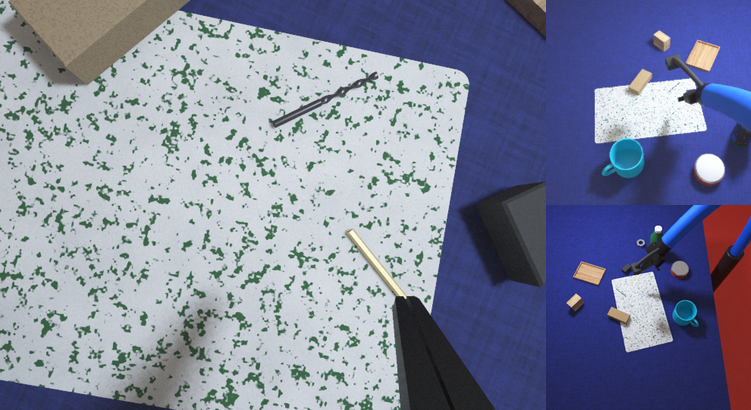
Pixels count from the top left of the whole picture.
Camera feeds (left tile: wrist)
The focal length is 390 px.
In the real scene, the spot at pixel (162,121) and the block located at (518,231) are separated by 19.0 cm, point to point.
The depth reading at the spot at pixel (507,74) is 22.3 cm.
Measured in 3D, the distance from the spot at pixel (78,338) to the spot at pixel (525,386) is 24.2 cm.
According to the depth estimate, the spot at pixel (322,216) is 21.4 cm from the camera.
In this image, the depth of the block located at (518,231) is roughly 19.3 cm.
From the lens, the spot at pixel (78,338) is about 20.5 cm away.
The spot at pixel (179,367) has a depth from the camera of 20.6 cm.
